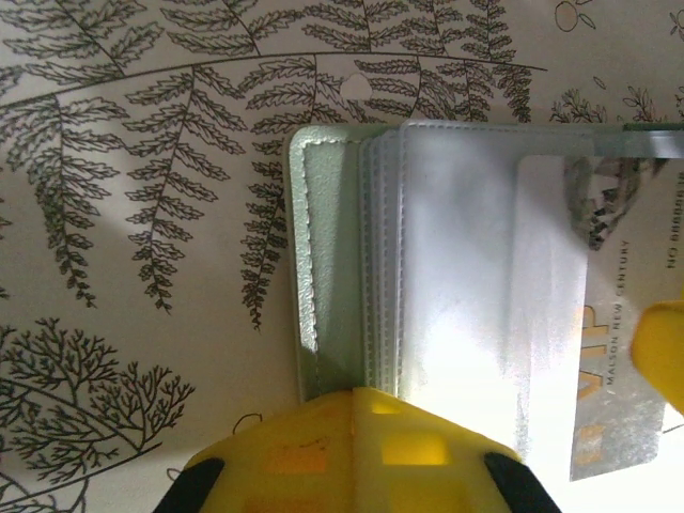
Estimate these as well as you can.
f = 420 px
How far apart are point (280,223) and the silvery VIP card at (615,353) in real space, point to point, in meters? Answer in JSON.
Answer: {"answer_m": 0.091}
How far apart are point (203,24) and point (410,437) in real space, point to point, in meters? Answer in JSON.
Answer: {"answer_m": 0.083}
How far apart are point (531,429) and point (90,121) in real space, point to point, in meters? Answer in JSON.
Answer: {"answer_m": 0.117}
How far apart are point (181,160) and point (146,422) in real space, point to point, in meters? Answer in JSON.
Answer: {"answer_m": 0.050}
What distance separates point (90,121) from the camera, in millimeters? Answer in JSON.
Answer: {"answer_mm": 71}
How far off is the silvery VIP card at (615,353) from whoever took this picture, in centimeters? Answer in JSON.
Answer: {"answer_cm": 10.7}
